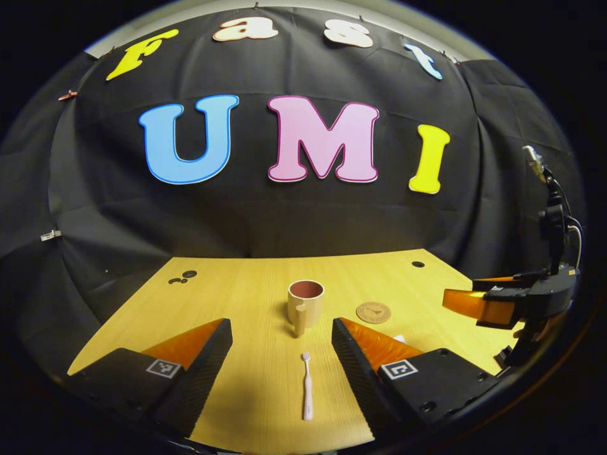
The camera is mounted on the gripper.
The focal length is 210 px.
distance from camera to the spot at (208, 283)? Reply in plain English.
Measured from the camera, the spot at (208, 283) is 0.527 m away.

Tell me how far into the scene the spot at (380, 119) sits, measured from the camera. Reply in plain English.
The estimated depth of the spot at (380, 119) from the camera is 0.538 m.

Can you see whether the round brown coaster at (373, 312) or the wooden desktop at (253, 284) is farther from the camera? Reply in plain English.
Comparing the wooden desktop at (253, 284) and the round brown coaster at (373, 312), the more distant object is the wooden desktop.

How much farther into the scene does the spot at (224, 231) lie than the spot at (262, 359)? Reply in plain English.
The spot at (224, 231) is farther from the camera than the spot at (262, 359) by 0.351 m.

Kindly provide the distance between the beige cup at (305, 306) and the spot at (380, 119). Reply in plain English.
A straight line from the beige cup at (305, 306) to the spot at (380, 119) would be 0.644 m long.

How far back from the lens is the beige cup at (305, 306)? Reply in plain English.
The depth of the beige cup at (305, 306) is 0.353 m.

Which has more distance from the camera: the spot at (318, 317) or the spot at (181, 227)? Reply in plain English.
When the spot at (181, 227) and the spot at (318, 317) are compared by camera distance, the farther is the spot at (181, 227).

